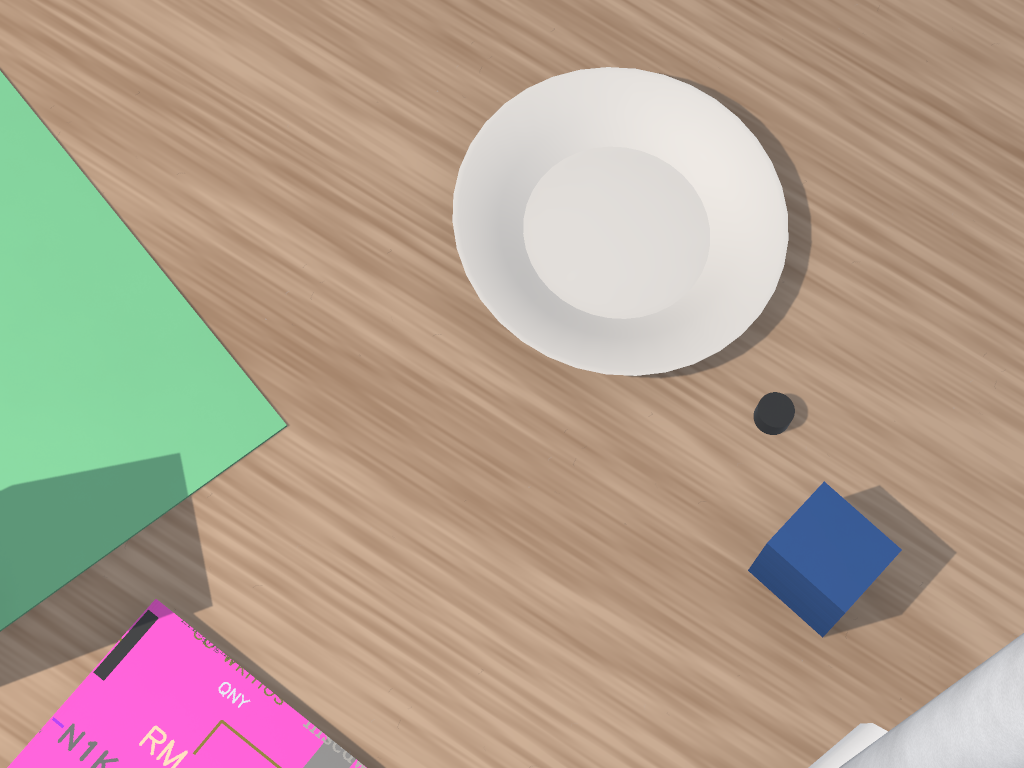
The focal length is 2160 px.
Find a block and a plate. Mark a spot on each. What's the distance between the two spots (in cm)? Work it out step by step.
Block: at (823, 559), depth ≈ 102.0 cm
Plate: at (620, 221), depth ≈ 112.2 cm
Offset in the image plane ≈ 19.0 cm
Depth offset = 112.2 - 102.0 = 10.2 cm
Total distance = √(offset in the image plane² + depth offset²) = √(19.0² + 10.2²) = 21.6 cm
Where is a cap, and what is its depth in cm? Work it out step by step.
Position in the image: (774, 413)
Edge pixels: (763, 432), (784, 395)
Apparent size = √((784 - 763)² + (432 - 395)²) = 43 px
True size ≈ 2.2 cm
Distance = focal length × true size / apparent size = 2160 × 2.2 / 43 = 110.5 cm
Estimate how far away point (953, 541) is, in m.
1.080
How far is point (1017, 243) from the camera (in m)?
1.142
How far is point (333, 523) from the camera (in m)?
1.057
